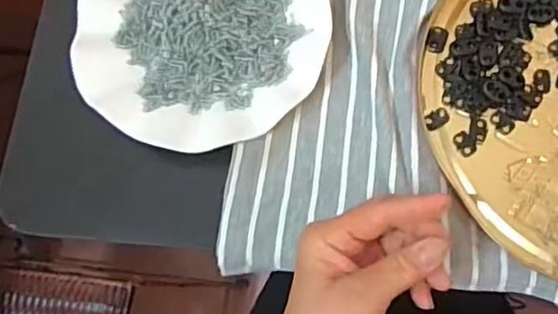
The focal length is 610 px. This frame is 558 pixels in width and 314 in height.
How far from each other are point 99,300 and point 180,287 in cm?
23.6

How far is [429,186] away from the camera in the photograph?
43.0 centimetres

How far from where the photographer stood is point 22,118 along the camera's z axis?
47.6cm

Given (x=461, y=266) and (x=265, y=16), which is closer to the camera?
(x=461, y=266)

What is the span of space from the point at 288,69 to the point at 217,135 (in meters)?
0.07

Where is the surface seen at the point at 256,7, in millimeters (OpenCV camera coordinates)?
(-16, -113, 467)

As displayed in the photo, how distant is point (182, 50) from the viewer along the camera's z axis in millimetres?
466

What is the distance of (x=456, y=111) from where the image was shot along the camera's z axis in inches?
17.16

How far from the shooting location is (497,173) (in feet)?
1.39

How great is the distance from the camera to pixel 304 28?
459 mm

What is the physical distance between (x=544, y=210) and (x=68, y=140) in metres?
0.35

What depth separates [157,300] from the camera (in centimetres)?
108.7

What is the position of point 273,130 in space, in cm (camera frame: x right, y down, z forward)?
(-0.3, -1.9, 44.4)

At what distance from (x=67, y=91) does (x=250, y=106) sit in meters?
0.14

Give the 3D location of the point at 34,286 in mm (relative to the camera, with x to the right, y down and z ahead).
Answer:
(-338, 182, 924)

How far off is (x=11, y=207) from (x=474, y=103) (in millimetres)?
339

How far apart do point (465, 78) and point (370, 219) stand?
0.481ft

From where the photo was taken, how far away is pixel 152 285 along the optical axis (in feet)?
3.54

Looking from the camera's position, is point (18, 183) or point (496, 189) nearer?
point (496, 189)

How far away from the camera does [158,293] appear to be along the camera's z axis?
108.6 cm
